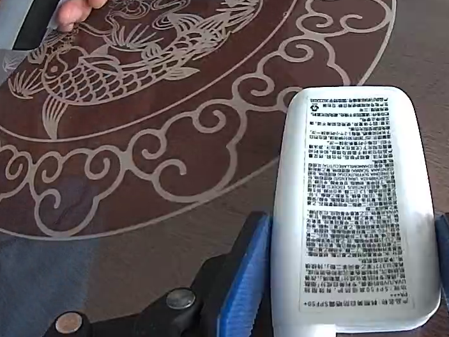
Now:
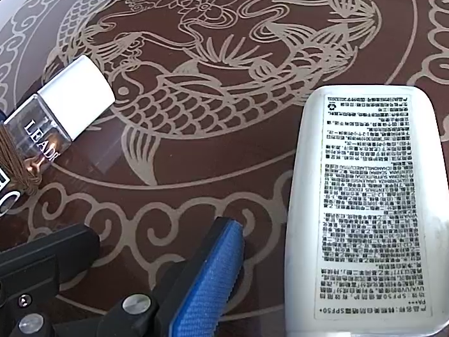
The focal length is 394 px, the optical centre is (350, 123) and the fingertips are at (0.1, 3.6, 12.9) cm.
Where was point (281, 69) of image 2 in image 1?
[165, 50]
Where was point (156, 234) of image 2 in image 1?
[47, 174]
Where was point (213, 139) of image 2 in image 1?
[101, 104]
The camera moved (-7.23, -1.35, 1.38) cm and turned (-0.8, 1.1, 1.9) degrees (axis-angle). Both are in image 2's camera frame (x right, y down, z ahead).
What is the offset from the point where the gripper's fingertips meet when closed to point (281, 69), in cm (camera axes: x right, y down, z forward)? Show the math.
Same point in image 1: (165, 50)
Lens distortion: too large to triangulate
Estimated depth ≈ 17.5 cm
Right of the camera = (x - centre x) * depth / focal length = (281 - 350) * 17.5 / 394 = -3.1 cm
Down from the camera = (y - centre y) * depth / focal length = (69 - 123) * 17.5 / 394 = -2.4 cm
From the fingertips = (right, down, depth) - fingertips = (-3.1, -2.4, 17.5) - (0.1, 3.6, 12.9) = (-3.2, -6.0, 4.6) cm
Would the fingertips close on that exact spot? no
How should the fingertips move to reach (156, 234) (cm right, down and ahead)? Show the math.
Same point in image 1: (47, 174)
Lens distortion: too large to triangulate
Estimated depth ≈ 12.6 cm
Right of the camera ≈ -7.0 cm
Down from the camera ≈ 4.0 cm
From the fingertips = (right, down, depth) - fingertips = (-7.0, 4.0, 12.6) - (0.1, 3.6, 12.9) = (-7.1, 0.4, -0.3) cm
Would the fingertips close on that exact spot? no
